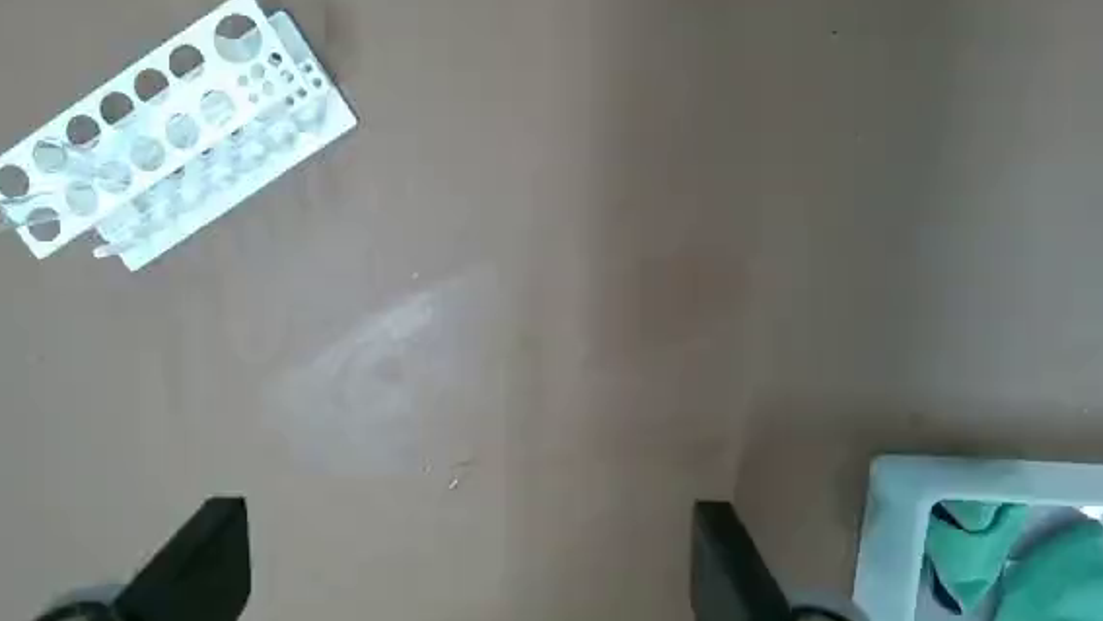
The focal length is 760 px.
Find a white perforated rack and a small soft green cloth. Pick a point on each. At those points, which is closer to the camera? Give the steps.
White perforated rack: pixel (232, 102), depth ≈ 49.1 cm
Small soft green cloth: pixel (1063, 608), depth ≈ 63.7 cm
Comparison: 49.1 < 63.7
Answer: white perforated rack
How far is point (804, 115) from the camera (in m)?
0.59
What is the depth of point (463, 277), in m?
0.61
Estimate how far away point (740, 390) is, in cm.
63.2
